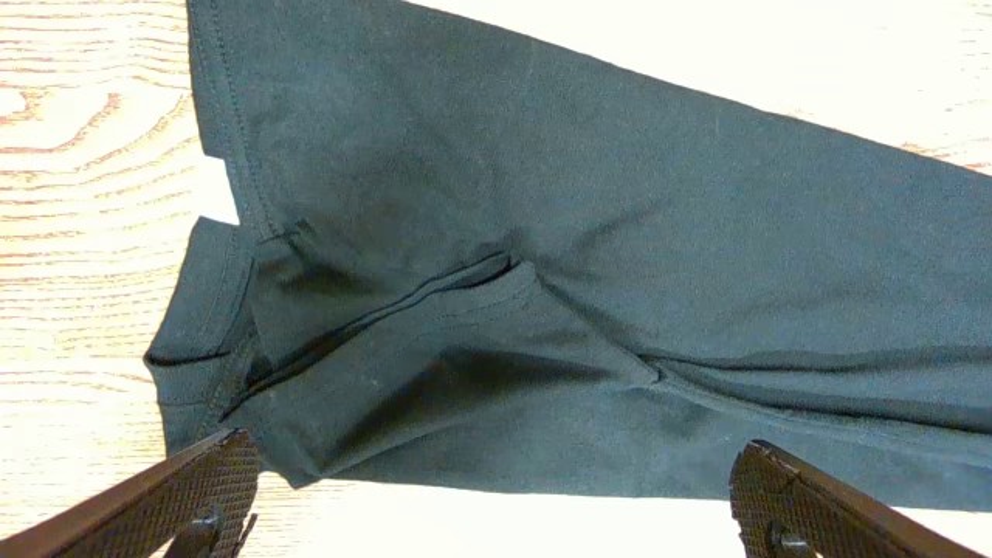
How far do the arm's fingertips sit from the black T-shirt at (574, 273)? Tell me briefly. Around 15.9 cm, I'd say.
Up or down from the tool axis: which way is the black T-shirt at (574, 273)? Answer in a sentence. Shift down.
